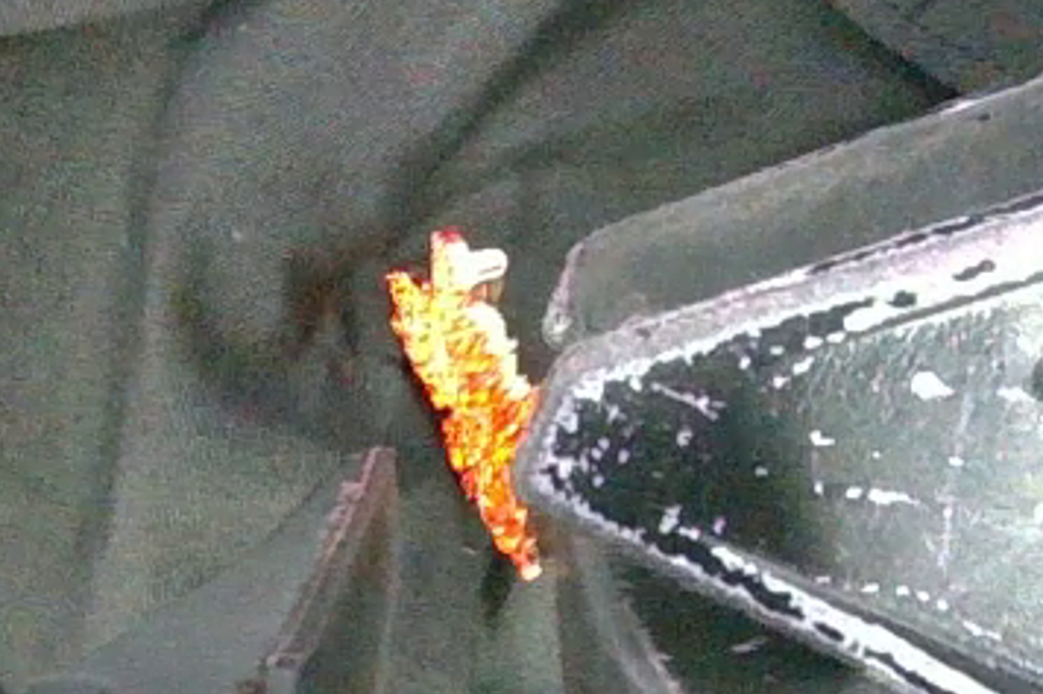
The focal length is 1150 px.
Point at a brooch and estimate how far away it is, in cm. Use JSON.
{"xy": [467, 396], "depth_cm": 15.3}
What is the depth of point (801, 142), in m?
0.16
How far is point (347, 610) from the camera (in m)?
0.10
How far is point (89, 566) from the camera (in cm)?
16.4
